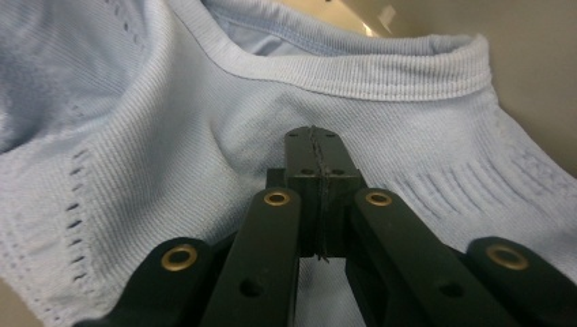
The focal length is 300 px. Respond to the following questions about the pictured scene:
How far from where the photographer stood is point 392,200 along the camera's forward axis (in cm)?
7.5

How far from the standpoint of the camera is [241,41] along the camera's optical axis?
0.405 feet

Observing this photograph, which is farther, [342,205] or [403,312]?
[342,205]

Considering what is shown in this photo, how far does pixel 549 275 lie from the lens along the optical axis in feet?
0.181

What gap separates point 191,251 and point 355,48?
0.097 m

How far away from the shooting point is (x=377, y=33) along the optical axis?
134mm

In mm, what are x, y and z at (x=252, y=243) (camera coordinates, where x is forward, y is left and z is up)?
(61, 7, -16)

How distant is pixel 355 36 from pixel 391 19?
2.8 cm

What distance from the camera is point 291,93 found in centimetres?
11.7

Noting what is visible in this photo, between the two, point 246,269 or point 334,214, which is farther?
point 334,214

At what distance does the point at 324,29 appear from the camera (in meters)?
0.115

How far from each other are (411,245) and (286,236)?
0.026 meters

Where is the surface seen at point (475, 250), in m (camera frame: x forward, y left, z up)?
(0.062, -0.039, -0.018)

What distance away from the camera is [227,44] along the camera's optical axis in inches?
4.77

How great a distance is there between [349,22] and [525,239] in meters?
0.115

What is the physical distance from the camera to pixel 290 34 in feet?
0.385

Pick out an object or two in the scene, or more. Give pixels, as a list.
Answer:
- light blue knit garment (169, 136)
- beige tray wall (531, 55)

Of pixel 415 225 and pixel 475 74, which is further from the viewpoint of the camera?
pixel 475 74
